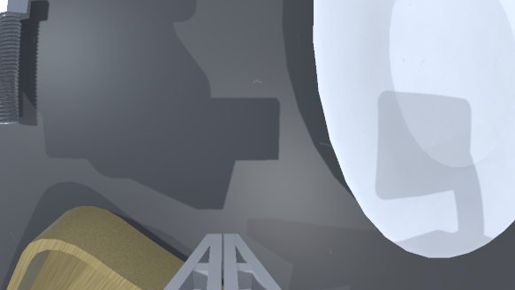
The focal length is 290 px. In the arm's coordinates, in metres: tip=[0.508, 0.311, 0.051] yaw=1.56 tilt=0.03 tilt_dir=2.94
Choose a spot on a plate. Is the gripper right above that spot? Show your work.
Plate: at (437, 75)
Spot straight below the gripper: (222, 216)
Error right in the picture ≈ 0.090 m
Error up in the picture ≈ 0.058 m
Picture right, in the arm's axes = (cos(yaw), sin(yaw)) = (cos(1.56), sin(1.56)) = (0.011, 1.000)
Picture up, in the arm's axes = (-sin(yaw), cos(yaw)) = (-1.000, 0.011)
Move = error right · picture right + error up · picture up = 0.090 · (0.011, 1.000) + 0.058 · (-1.000, 0.011) = (-0.057, 0.091) m
New position = tip + move = (0.508, 0.311) + (-0.057, 0.091) = (0.451, 0.402) m
Length of the move = √((-0.057)² + 0.091²) = 0.107 m
Lined up (within 0.02 m)? 0.107 ≥ 0.02, so no
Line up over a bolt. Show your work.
Bolt: at (8, 49)
Spot straight below the gripper: (222, 216)
Error right in the picture ≈ -0.084 m
Error up in the picture ≈ 0.067 m
Picture right, in the arm's axes = (cos(yaw), sin(yaw)) = (cos(1.56), sin(1.56)) = (0.011, 1.000)
Picture up, in the arm's axes = (-sin(yaw), cos(yaw)) = (-1.000, 0.011)
Move = error right · picture right + error up · picture up = -0.084 · (0.011, 1.000) + 0.067 · (-1.000, 0.011) = (-0.068, -0.083) m
New position = tip + move = (0.508, 0.311) + (-0.068, -0.083) = (0.440, 0.228) m
Length of the move = √((-0.068)² + (-0.083)²) = 0.107 m
Lined up already (within 0.02 m)? 0.107 ≥ 0.02, so no
